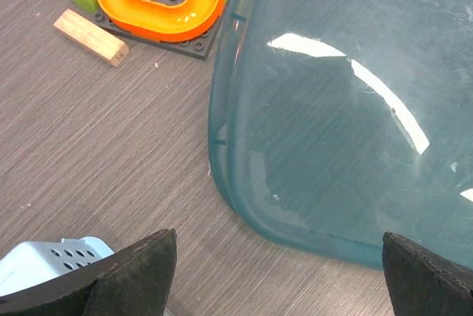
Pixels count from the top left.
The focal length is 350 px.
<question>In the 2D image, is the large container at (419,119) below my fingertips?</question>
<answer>no</answer>
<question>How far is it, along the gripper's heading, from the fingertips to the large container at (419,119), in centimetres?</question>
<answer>20.5</answer>
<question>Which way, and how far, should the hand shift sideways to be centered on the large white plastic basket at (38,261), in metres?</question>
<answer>left by 0.168</answer>
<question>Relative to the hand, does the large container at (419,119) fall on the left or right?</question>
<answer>right</answer>
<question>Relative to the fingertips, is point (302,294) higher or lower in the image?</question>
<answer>lower</answer>
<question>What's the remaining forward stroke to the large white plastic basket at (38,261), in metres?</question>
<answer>0.037</answer>
